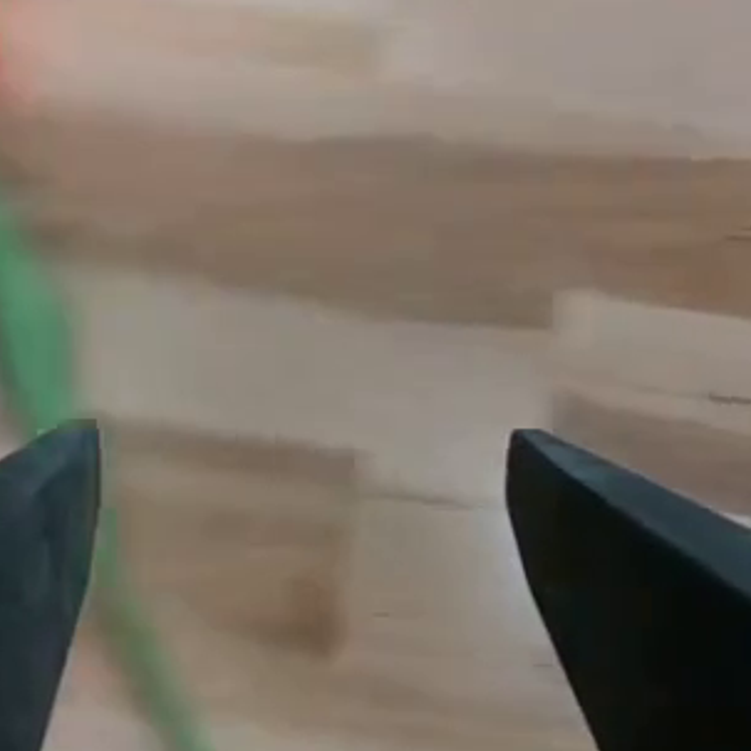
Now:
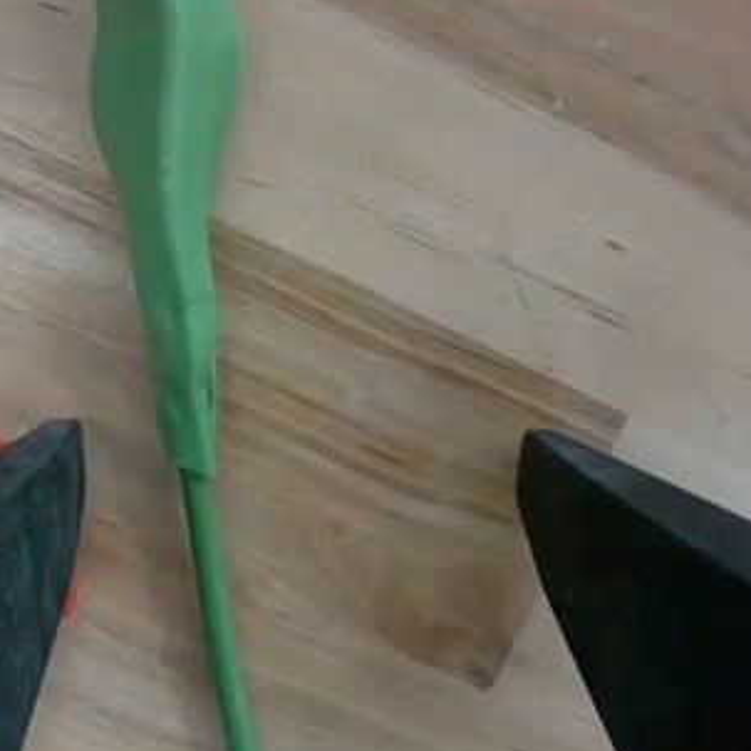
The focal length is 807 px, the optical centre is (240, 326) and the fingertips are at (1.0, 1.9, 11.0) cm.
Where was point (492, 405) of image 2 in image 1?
[274, 475]
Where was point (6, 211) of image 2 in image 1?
out of view
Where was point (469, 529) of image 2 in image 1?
[286, 556]
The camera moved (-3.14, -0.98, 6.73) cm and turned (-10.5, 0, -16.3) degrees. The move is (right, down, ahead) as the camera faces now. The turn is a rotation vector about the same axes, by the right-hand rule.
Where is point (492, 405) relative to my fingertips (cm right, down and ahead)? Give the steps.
Same point in image 1: (274, 475)
Lens distortion: small
With the camera's turn undone = (274, 475) rotated by (10.5, 0, 16.3) degrees = (252, 331)
Disparity in x = 252 − 492 = -240 px
Pixels from centre = 252 − 240 = 12 px
Depth = (focal length × move right − pixels from centre × move ahead) ÷ disparity = (807 × (-3.14) − 12 × 6.73) ÷ (-240) = (-2533.98 − 80.76) ÷ (-240) = -2614.74 ÷ (-240) = 10.9 cm
Right of the camera = (x − centre x) × depth ÷ focal length = (492 − 240) × 10.9 ÷ 807 = 3.4 cm
Down from the camera = (y − centre y) × depth ÷ focal length = (405 − 326) × 10.9 ÷ 807 = 1.1 cm
Offset = (right, down, depth) − fingertips = (3.4, 1.1, 10.9) − (1.0, 1.9, 11.0) = (2.4, -0.8, -0.1) cm
Would the fingertips close on that exact spot? maybe
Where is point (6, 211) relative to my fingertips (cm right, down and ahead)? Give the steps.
Same point in image 1: out of view, so can't triangulate
Depth by eye ≈ 10.2 cm
Right of the camera = (x − centre x) × depth ÷ focal length = (6 − 240) × 10.2 ÷ 807 = -3.0 cm
Down from the camera = (y − centre y) × depth ÷ focal length = (211 − 326) × 10.2 ÷ 807 = -1.5 cm
Offset = (right, down, depth) − fingertips = (-3.0, -1.5, 10.2) − (1.0, 1.9, 11.0) = (-4.0, -3.4, -0.8) cm
Would the fingertips close on that exact spot? no
